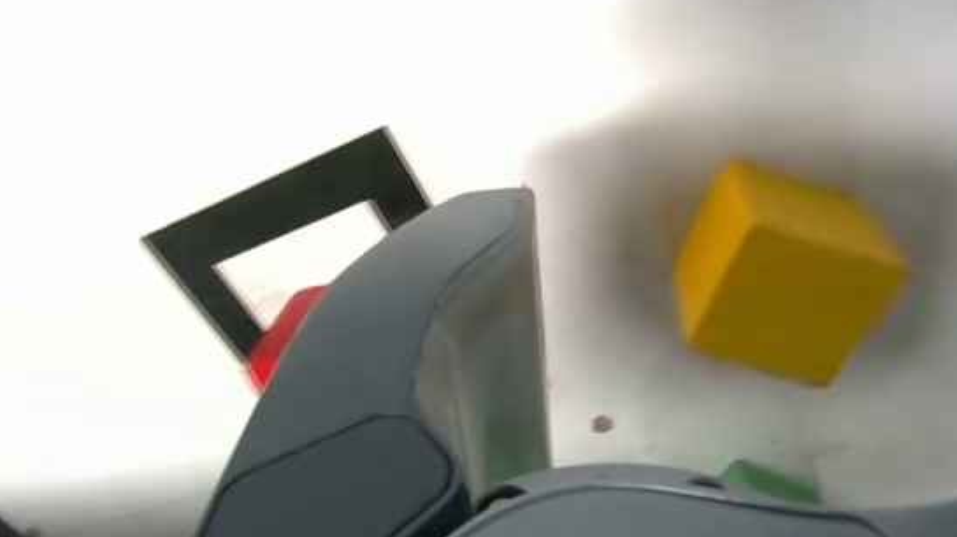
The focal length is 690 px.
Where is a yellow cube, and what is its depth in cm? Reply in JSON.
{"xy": [787, 274], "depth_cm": 16.4}
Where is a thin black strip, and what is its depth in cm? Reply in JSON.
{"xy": [366, 169], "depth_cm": 20.5}
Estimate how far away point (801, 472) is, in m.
0.251
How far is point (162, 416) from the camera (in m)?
0.268
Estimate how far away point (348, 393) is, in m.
0.078
